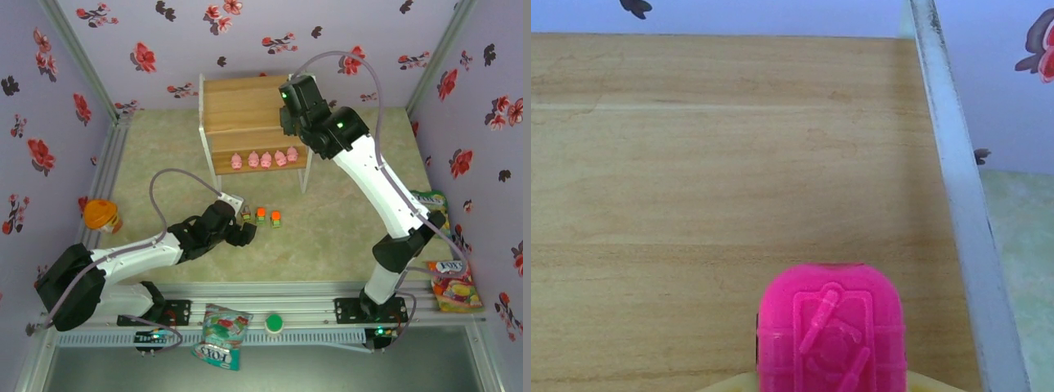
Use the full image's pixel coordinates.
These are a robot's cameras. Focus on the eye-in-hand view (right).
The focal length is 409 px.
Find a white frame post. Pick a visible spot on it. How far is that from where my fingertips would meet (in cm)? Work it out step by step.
Where the fingertips would meet: at (825, 391), depth ≈ 9.3 cm
White frame post: at (957, 189), depth ≈ 13.0 cm
Forward = object depth - fingertip depth = 13.0 - 9.3 = 3.7 cm
Right of the fingertips ≈ 4.3 cm
Down from the fingertips ≈ -5.0 cm
Straight-line distance = √(forward² + right² + down²) = √(3.7² + 4.3² + (-5.0)²) = 7.6 cm
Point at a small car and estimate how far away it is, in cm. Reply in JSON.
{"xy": [829, 362], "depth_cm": 6.4}
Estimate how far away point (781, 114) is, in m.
0.180
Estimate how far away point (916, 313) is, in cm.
13.5
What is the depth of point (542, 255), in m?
0.143
